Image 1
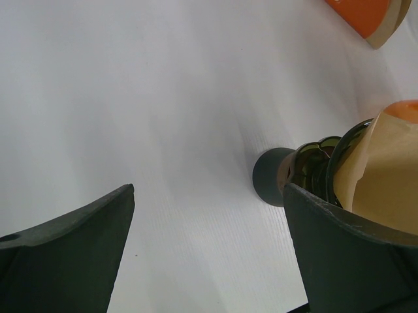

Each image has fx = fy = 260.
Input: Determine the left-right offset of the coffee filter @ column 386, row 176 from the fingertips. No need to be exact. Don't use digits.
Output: six inches to the right
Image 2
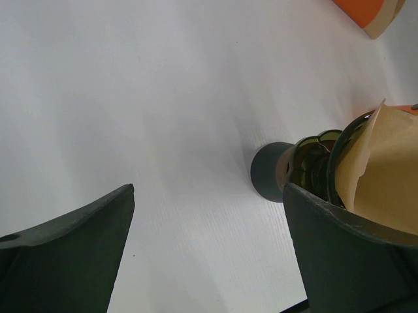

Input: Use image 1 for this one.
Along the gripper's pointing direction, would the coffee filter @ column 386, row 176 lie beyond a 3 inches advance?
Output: no
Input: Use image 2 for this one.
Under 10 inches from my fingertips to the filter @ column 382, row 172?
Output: yes
